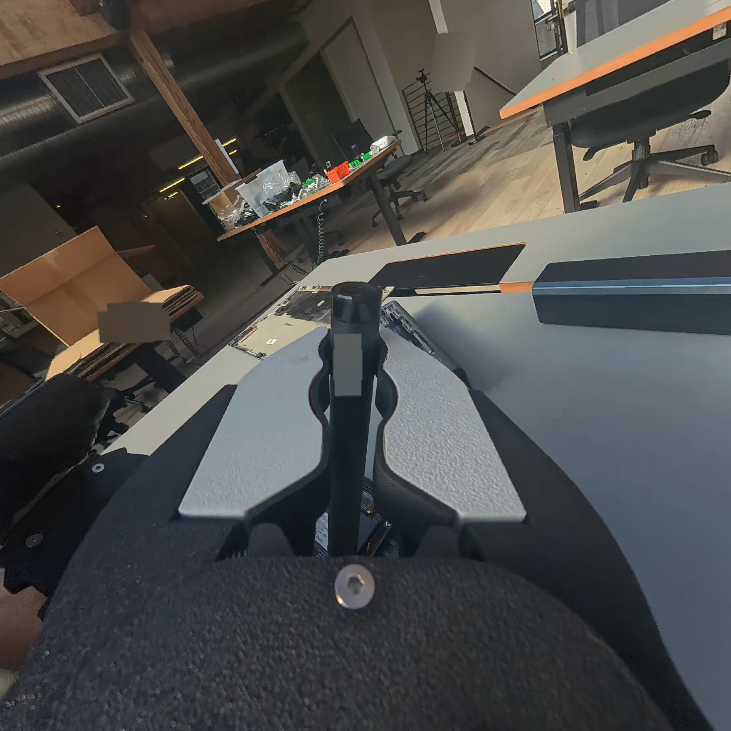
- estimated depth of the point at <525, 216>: 2.26 metres
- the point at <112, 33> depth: 3.27 metres
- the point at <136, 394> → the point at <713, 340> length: 4.04 metres
